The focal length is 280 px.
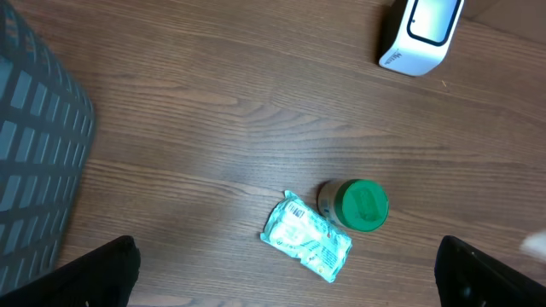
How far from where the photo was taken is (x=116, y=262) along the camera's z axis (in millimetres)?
84

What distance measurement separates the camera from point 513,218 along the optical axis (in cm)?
49.6

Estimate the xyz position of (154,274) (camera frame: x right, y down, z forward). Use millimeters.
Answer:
(-159, 158, 364)

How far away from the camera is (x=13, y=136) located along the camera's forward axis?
0.189m

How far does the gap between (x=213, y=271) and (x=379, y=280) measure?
0.836 feet

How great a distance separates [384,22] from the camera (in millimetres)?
480

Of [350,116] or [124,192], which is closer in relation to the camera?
[124,192]

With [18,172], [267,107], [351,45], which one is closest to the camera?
[18,172]

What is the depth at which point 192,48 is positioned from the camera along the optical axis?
1.330 ft

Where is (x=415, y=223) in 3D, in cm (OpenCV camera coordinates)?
(23.0, 11.2, 45.3)

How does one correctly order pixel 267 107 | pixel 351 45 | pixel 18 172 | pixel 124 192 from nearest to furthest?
pixel 18 172 < pixel 124 192 < pixel 267 107 < pixel 351 45

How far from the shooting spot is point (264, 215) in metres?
0.402

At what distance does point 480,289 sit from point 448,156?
476 mm

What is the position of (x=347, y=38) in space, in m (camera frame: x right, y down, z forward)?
(0.121, -0.194, 0.461)

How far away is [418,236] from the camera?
0.452 meters

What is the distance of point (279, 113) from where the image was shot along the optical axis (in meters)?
0.423

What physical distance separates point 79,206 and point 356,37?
19.04 inches

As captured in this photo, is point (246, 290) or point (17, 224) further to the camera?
point (246, 290)

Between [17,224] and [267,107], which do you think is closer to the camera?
[17,224]

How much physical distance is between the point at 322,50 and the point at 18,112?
0.390 m

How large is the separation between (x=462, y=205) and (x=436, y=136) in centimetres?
12.8

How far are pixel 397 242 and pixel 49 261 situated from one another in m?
0.467

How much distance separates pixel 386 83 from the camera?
0.468 meters
